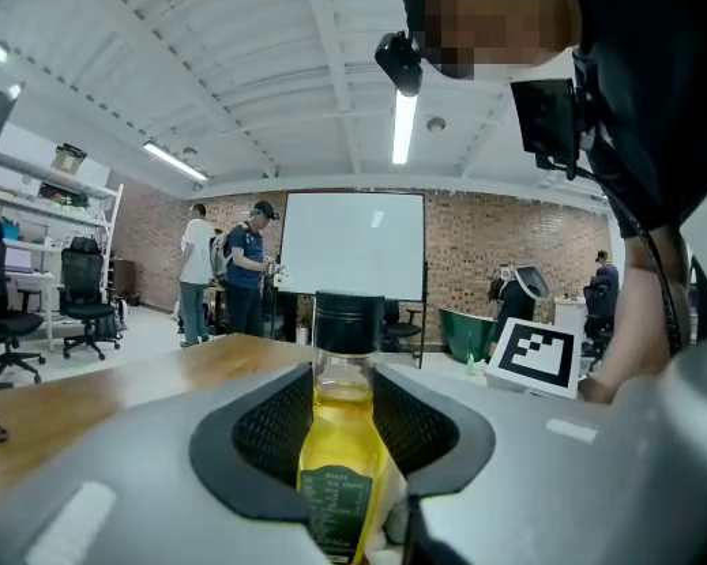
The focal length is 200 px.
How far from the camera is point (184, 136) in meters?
2.045

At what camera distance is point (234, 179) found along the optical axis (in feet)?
11.010

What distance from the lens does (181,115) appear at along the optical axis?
1.623 metres

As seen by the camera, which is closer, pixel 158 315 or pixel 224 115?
pixel 224 115

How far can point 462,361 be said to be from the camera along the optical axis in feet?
7.691

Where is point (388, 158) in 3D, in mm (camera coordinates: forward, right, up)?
(2895, 575, 1944)

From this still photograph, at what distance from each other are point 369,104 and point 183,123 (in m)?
2.480

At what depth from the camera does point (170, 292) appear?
3.357 m

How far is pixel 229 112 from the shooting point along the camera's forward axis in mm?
1789

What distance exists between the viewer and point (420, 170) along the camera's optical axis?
3.010 meters

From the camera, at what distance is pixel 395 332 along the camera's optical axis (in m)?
2.167

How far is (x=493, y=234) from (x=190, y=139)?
4.921 m

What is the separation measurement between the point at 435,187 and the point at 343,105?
6.314 feet

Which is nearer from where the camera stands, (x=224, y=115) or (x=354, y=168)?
(x=224, y=115)

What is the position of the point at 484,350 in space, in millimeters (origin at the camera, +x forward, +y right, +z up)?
(2041, 1441, -768)

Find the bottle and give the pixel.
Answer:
(345, 402)

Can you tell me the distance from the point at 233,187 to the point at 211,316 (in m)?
2.438
